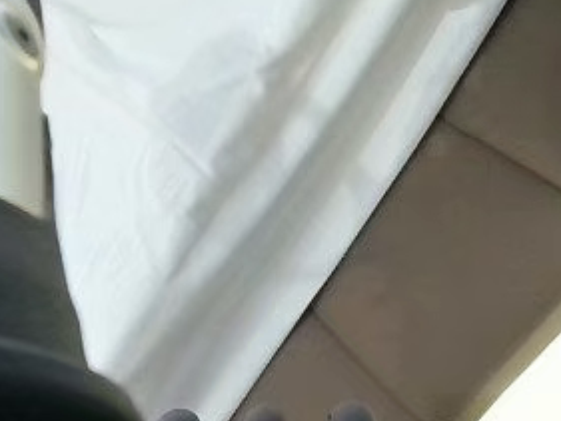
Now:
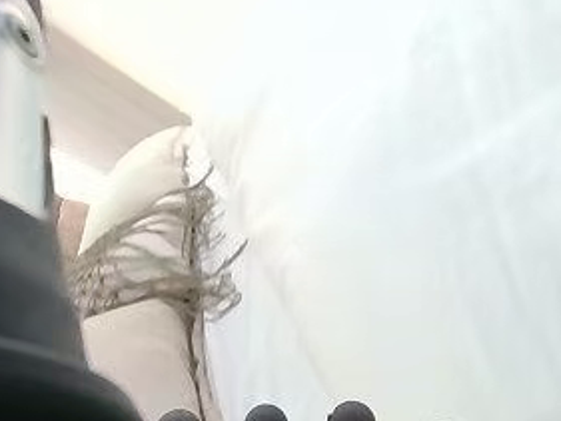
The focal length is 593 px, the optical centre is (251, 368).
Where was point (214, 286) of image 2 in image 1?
out of view
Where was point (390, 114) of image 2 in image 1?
out of view
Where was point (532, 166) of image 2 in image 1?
out of view
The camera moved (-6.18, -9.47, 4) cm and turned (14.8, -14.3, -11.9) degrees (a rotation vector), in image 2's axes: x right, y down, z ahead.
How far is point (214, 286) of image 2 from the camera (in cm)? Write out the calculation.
Same point in image 1: out of view, so can't triangulate
Estimated depth ≈ 97.5 cm
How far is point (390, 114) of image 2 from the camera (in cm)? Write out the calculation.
Same point in image 1: out of view, so can't triangulate
Estimated depth ≈ 50.7 cm
